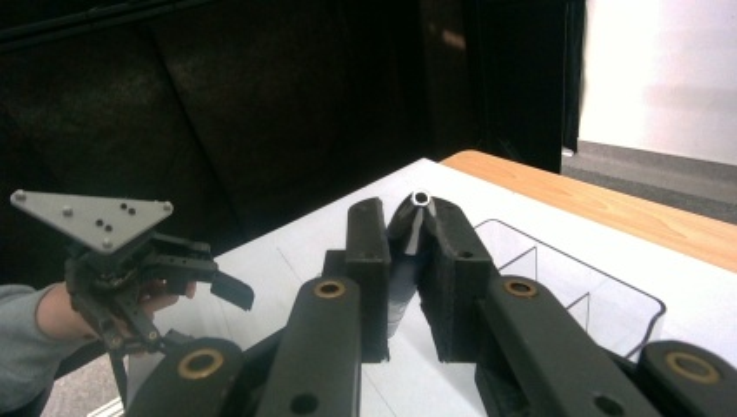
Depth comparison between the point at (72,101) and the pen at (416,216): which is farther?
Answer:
The point at (72,101)
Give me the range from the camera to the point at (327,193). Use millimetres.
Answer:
Approx. 1455 millimeters
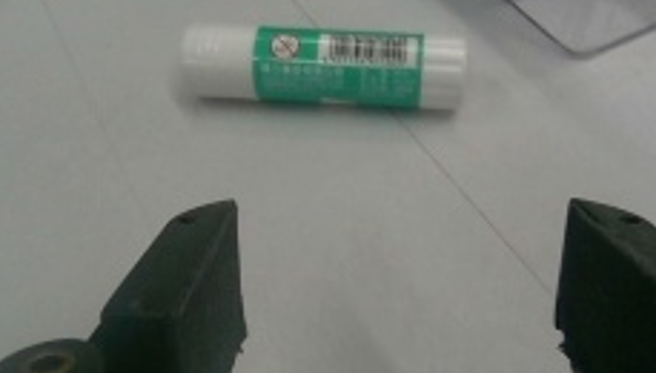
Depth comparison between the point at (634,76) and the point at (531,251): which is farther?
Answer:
The point at (634,76)
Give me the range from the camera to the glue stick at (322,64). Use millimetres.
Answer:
Approx. 208 millimeters
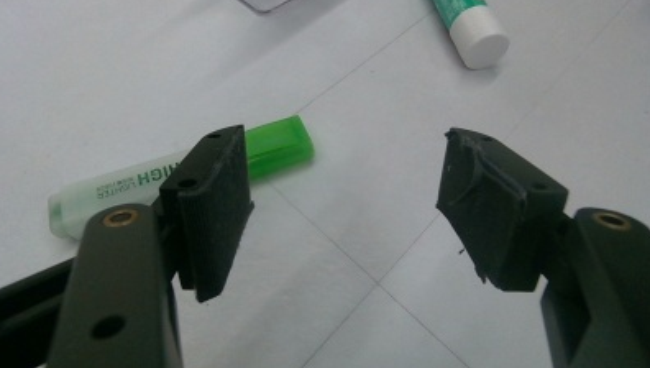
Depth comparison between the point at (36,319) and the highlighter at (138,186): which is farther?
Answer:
The highlighter at (138,186)
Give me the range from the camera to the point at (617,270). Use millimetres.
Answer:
Approx. 61 millimeters
